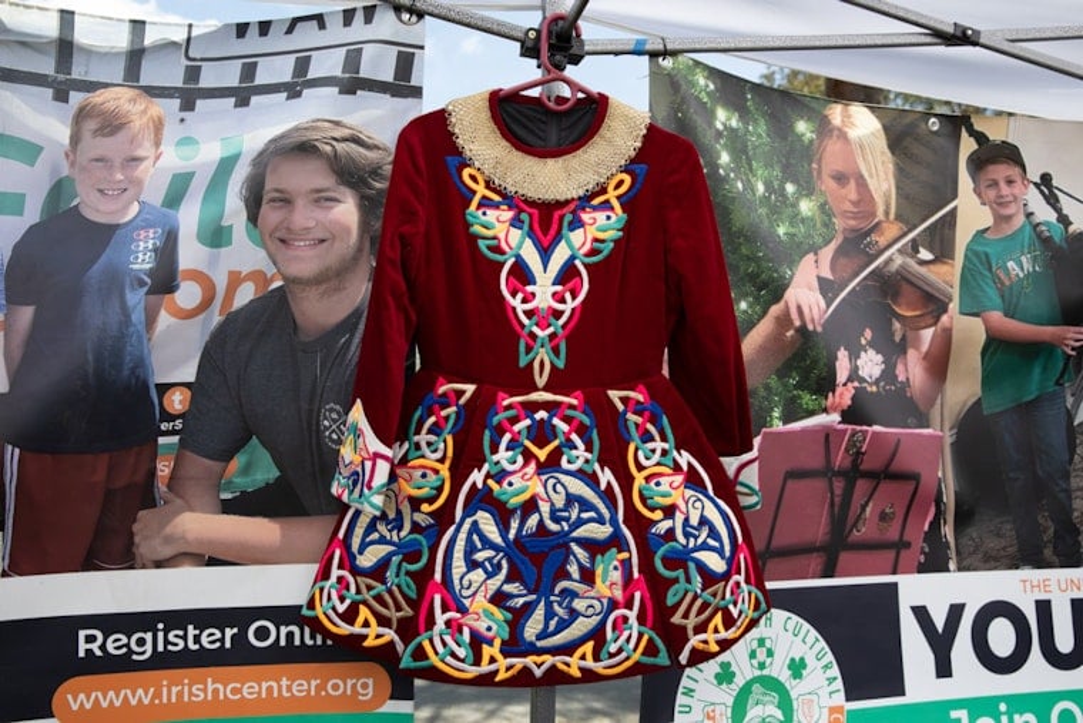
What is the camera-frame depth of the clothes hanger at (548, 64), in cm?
183.5
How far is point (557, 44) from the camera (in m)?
1.969
